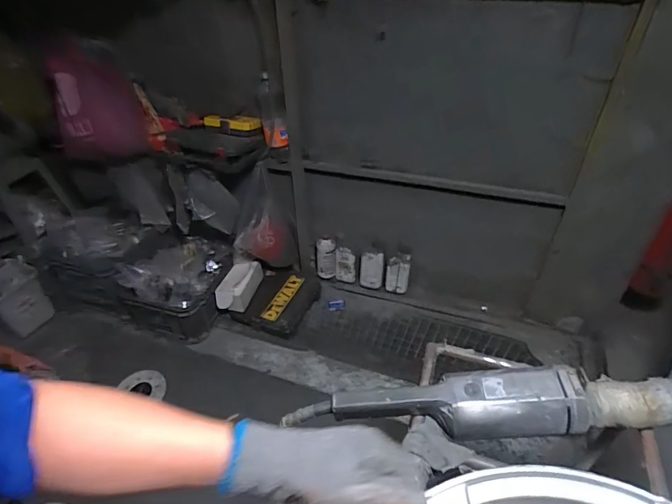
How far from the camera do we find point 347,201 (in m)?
1.57

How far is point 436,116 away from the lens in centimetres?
161.8

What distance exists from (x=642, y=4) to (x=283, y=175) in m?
1.12

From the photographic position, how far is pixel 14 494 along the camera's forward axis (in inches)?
11.75

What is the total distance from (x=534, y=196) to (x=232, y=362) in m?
1.21

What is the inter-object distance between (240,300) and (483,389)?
1102mm

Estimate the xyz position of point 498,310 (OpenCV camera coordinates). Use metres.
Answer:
(0.625, 0.226, 1.626)

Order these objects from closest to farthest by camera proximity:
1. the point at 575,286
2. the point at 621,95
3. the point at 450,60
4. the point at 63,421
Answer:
the point at 63,421 < the point at 621,95 < the point at 450,60 < the point at 575,286

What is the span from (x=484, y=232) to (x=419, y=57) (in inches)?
25.39

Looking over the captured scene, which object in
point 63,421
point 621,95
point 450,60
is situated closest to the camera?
point 63,421

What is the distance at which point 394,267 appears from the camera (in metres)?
1.64

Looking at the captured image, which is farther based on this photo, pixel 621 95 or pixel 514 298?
pixel 514 298

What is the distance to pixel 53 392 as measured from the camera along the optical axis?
14.07 inches

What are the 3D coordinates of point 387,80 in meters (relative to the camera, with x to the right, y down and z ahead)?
(0.176, -0.585, 1.436)

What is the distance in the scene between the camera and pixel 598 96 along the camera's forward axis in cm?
126.4

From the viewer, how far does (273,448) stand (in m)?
0.36

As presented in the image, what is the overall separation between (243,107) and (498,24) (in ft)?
2.80

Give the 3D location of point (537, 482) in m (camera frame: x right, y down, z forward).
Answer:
(0.180, 0.206, 0.377)

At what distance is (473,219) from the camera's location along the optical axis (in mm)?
1523

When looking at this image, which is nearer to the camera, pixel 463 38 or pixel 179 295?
pixel 463 38

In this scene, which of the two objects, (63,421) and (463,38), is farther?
(463,38)

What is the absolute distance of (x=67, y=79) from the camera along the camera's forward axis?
1.34 metres

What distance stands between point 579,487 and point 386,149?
5.057ft
